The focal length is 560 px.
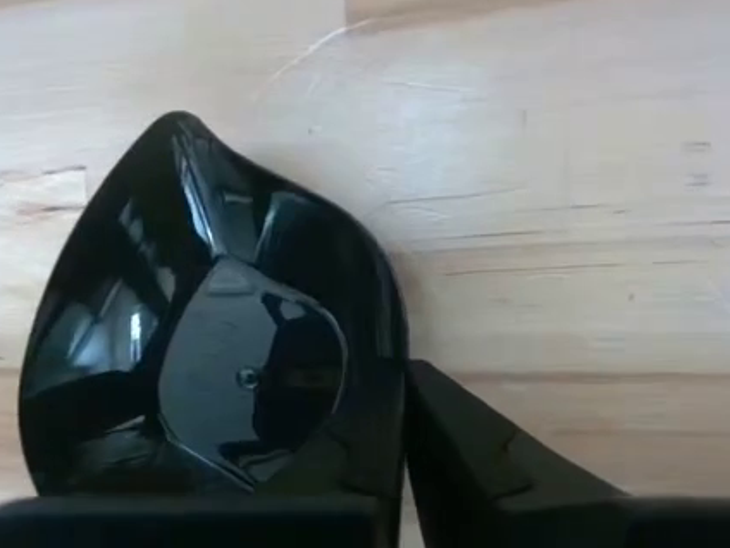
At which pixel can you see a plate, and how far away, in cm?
[214, 378], 11.0 cm

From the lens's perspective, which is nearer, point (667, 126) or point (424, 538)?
point (424, 538)

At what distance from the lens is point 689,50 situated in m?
0.117

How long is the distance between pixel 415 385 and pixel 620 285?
0.058m

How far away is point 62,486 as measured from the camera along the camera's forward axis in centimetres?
11.5

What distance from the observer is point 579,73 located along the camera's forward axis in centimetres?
12.2

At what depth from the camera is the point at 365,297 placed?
0.109m

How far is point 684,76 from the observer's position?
117mm

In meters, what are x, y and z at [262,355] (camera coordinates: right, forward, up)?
(-0.021, 0.110, -0.016)

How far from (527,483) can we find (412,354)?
7.5cm

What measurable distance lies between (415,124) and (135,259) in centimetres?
7.1

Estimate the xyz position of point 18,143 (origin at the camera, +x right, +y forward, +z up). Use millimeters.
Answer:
(-106, 165, 40)

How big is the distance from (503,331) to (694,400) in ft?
0.137

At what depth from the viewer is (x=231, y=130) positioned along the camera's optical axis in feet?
0.477

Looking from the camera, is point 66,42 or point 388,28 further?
point 66,42

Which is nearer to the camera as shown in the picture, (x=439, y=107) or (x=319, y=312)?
(x=319, y=312)

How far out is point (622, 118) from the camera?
120mm

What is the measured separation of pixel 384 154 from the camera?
13.5 centimetres
